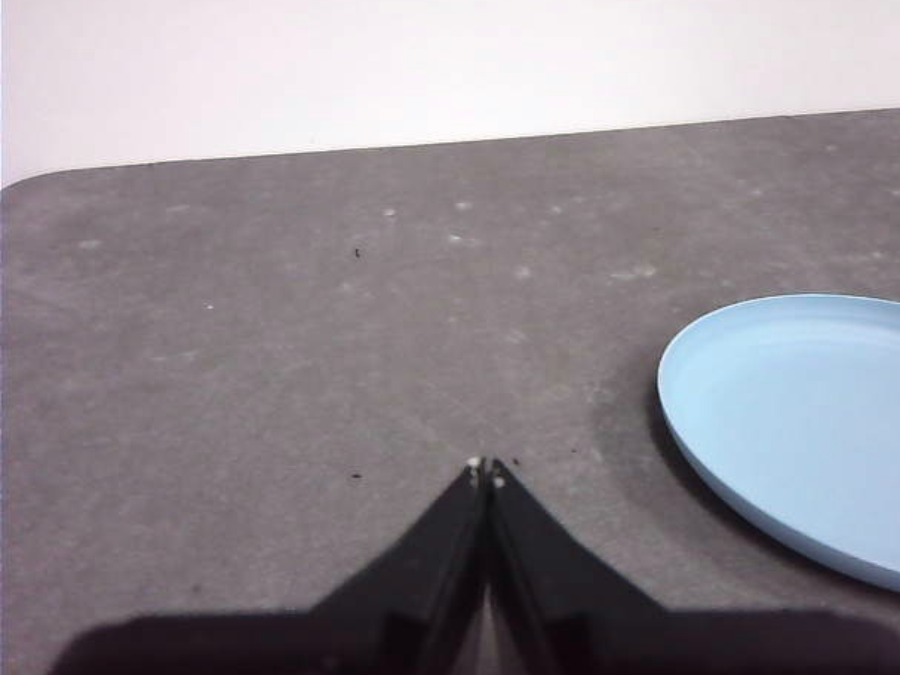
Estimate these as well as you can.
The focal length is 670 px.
My fingers vs the plate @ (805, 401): how far apart, left to right? Tell me briefly. 16.0 cm right, roughly.
I want to know how far the plate is from the camera. Tell me briefly. The plate sits about 33.9 cm away.
